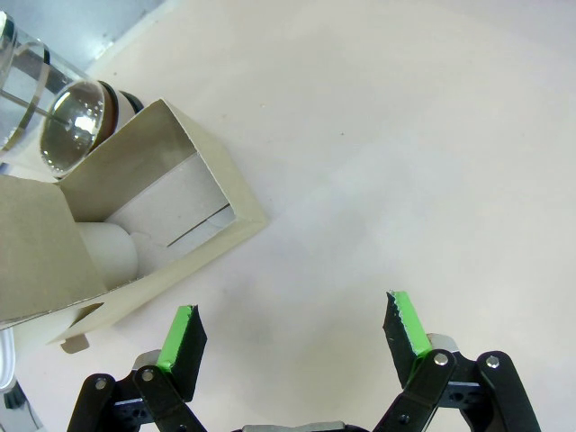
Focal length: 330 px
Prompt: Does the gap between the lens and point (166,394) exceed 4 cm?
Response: yes

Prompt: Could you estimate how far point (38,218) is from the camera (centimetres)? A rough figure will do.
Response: 14 cm

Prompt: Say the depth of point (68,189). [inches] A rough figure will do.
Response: 7 in

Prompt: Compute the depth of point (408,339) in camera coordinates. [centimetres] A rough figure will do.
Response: 10 cm

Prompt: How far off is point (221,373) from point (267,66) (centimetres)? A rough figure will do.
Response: 26 cm

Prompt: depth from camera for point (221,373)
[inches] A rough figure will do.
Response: 10 in

